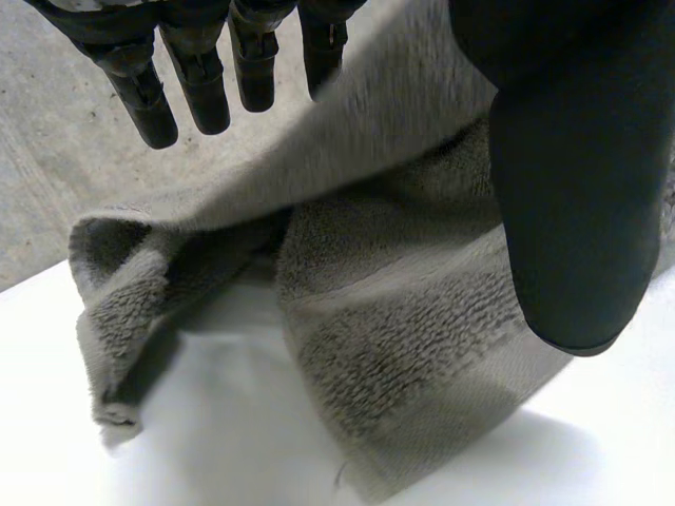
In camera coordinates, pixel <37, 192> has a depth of 0.51 metres.
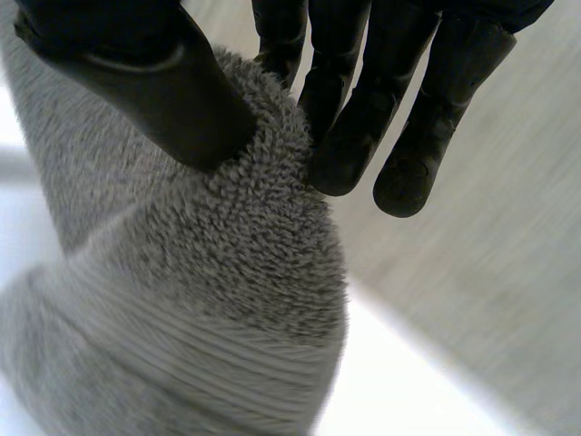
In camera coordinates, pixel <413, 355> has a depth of 0.60 metres.
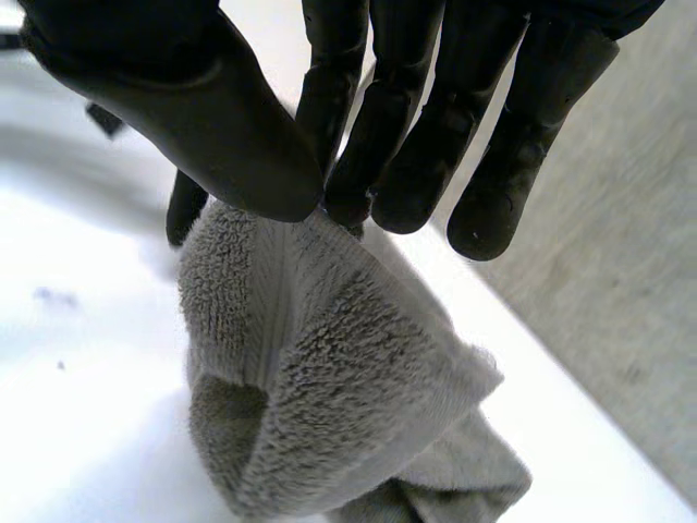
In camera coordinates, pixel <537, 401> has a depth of 0.57 metres.
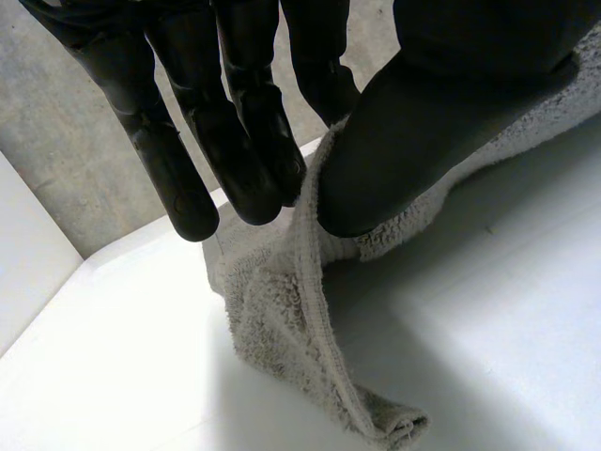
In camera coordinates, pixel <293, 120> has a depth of 0.67 metres.
